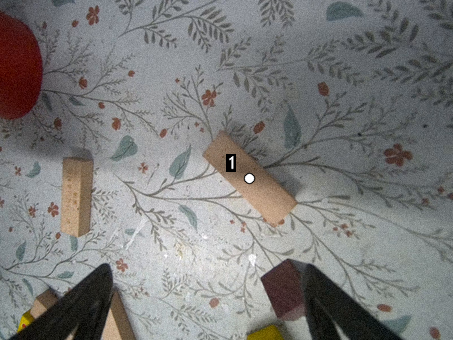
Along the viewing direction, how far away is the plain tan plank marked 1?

14.4 cm.

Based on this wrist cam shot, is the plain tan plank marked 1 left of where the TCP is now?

No.

